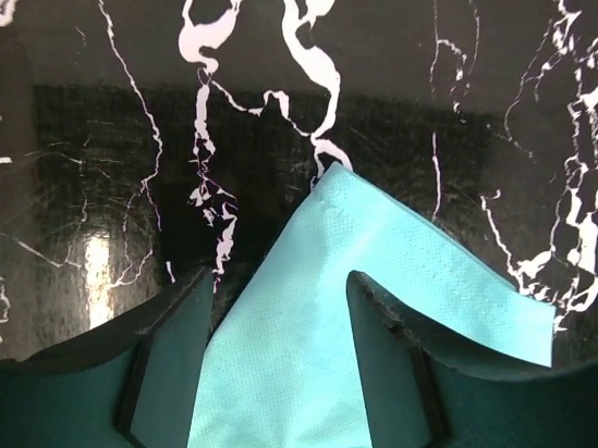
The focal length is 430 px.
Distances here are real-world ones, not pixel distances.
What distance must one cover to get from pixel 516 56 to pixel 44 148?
20.0cm

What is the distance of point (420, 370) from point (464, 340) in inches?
0.74

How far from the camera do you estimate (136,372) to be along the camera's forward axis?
75mm

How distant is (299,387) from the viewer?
183 millimetres

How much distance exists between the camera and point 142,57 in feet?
0.506

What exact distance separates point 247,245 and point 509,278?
0.427 ft

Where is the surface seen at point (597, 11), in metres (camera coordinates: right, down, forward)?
(0.136, -0.097, 0.196)

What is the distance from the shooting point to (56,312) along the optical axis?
0.162 metres

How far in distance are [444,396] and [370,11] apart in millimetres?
156

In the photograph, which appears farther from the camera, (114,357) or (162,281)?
(162,281)

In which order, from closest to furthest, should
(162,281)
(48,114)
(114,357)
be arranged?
(114,357) < (48,114) < (162,281)

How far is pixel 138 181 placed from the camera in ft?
0.529

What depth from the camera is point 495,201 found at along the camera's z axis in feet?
0.659

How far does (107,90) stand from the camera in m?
0.153

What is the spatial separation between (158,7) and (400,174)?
0.383 ft

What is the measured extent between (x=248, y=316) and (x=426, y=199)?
3.69 inches

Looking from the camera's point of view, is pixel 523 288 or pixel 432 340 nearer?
pixel 432 340

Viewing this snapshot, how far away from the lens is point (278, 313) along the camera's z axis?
0.179 metres

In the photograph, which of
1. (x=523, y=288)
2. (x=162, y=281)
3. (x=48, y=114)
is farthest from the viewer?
(x=523, y=288)

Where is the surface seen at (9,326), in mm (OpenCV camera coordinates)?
(-112, 40, 159)

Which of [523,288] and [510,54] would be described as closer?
[510,54]

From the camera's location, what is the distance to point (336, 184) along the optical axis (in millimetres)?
176

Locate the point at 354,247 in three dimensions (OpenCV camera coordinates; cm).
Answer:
(2.3, 1.0, 17.9)
